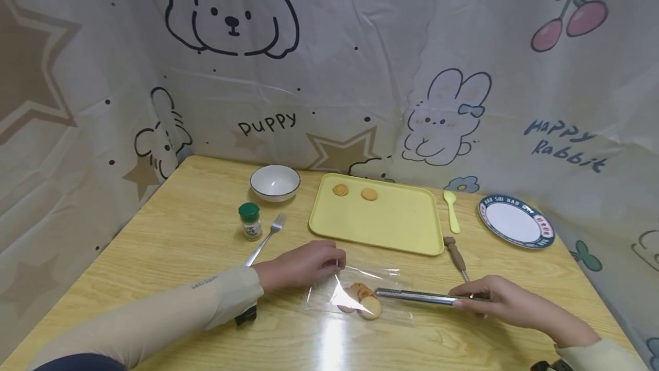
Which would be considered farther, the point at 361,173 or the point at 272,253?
the point at 361,173

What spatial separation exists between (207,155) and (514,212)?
84.1 centimetres

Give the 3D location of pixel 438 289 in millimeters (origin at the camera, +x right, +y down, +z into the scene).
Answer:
(211, 222, 490)

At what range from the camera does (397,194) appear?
66.9cm

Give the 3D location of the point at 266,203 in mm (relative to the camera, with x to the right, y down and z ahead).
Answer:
(-152, 46, 605)

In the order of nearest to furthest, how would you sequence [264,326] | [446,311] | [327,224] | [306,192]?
[264,326], [446,311], [327,224], [306,192]

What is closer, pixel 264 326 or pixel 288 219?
pixel 264 326

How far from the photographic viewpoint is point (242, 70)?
0.500m

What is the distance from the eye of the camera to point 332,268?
0.443 m

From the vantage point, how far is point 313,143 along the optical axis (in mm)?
625

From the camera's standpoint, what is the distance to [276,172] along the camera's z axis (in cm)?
60.5

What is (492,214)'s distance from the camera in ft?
2.140

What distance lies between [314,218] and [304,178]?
5.75 inches

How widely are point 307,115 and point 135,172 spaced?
0.383 m

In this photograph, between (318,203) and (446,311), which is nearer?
(446,311)

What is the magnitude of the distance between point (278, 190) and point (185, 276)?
26.6cm

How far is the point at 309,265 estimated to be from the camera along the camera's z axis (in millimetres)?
397

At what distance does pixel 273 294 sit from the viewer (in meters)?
0.451

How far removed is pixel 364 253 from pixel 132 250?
45.9cm

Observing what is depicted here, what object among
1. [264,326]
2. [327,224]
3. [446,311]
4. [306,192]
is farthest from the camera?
[306,192]

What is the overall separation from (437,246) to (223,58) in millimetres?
613

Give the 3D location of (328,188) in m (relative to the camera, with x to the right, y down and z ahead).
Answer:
(-0.004, 0.007, 0.657)

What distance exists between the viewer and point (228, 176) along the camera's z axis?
65.8 cm
